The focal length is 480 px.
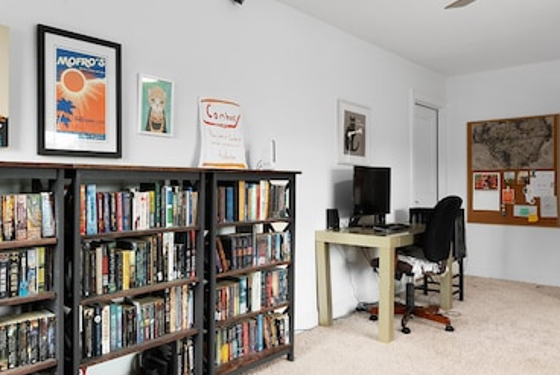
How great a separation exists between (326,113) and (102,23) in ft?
7.11

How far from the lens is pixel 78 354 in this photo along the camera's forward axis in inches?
80.4

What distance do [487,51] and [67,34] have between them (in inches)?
170

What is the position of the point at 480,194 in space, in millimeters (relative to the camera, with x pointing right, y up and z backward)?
(2392, -76, -6114)

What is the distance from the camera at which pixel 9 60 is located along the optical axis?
2.10 metres

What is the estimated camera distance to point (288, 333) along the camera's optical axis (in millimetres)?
3235

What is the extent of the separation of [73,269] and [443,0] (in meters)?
3.25

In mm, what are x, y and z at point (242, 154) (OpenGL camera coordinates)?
(-263, 226, -3281)

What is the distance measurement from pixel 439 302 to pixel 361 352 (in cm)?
168

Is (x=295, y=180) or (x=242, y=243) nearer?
(x=242, y=243)

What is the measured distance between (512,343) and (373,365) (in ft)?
3.85

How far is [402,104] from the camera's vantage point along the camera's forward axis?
536 centimetres

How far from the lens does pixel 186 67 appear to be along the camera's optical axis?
2.95 metres

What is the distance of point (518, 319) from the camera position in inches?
170

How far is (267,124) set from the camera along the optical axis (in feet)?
11.7

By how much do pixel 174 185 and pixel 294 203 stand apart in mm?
871

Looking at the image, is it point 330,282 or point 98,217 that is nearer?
point 98,217

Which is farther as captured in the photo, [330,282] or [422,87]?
[422,87]

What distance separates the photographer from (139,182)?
2633 mm

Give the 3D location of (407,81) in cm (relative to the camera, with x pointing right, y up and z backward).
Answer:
(138, 117, -545)

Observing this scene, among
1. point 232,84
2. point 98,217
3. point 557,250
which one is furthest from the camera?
point 557,250

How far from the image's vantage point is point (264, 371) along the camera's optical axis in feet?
9.95

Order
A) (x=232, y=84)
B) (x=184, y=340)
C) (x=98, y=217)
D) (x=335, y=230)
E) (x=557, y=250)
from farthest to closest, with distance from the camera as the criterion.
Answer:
(x=557, y=250), (x=335, y=230), (x=232, y=84), (x=184, y=340), (x=98, y=217)
